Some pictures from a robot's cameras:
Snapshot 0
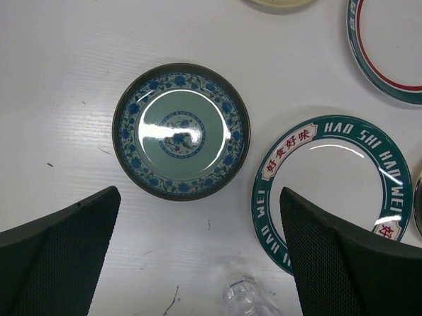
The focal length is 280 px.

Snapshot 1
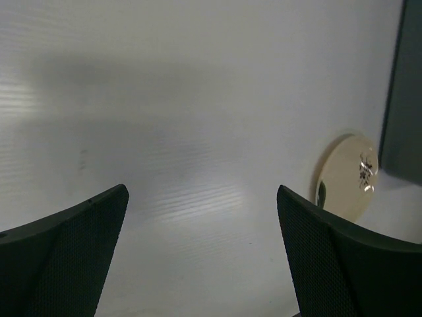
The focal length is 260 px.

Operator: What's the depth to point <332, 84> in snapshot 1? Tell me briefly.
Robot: 34.7 centimetres or so.
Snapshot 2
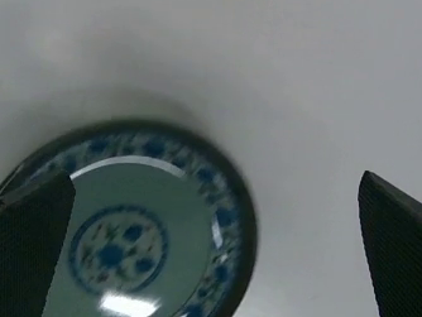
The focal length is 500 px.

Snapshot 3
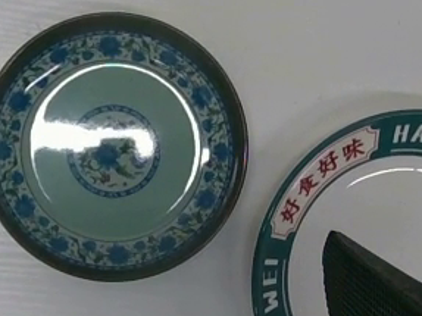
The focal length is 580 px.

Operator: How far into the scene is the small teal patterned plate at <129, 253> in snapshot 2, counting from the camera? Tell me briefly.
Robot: It's about 27.5 centimetres away.
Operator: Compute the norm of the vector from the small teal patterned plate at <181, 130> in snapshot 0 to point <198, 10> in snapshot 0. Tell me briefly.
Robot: Close to 13.6 centimetres.
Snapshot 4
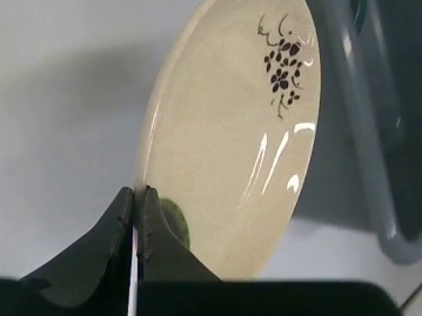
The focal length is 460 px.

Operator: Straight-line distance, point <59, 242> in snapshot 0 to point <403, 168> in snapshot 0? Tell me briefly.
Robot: Close to 36.9 centimetres.
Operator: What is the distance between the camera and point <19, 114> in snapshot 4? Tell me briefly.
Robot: I'd say 32.2 centimetres.
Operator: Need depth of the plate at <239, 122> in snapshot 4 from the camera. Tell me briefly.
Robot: Roughly 21.9 centimetres from the viewpoint.
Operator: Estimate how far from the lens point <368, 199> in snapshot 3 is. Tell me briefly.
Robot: Close to 36.0 centimetres.
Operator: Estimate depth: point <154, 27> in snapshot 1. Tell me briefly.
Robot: The camera is 21.7 centimetres from point <154, 27> in snapshot 1.
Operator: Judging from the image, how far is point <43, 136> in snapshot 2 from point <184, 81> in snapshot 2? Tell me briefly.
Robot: ~7.6 centimetres
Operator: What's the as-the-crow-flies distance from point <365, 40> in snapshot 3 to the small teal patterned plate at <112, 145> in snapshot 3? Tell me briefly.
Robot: approx 16.6 centimetres
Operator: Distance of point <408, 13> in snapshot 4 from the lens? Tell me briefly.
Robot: The depth is 65.1 centimetres.
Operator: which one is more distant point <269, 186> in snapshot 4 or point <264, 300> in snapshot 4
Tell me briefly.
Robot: Point <269, 186> in snapshot 4, by depth.
